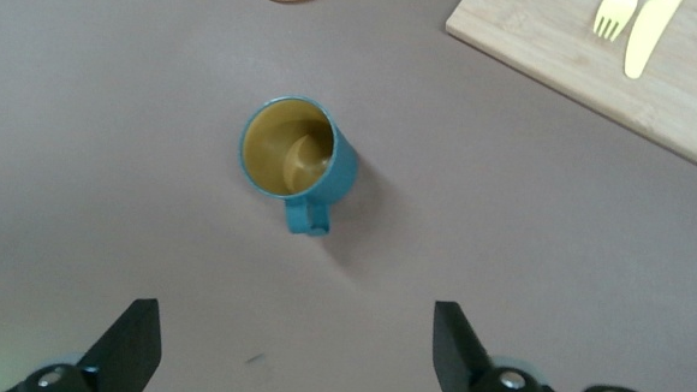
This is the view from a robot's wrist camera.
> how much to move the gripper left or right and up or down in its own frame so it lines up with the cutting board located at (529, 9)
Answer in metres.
0.195 right, 0.169 up
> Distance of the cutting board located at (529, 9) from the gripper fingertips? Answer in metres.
0.377
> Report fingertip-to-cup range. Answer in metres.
0.299
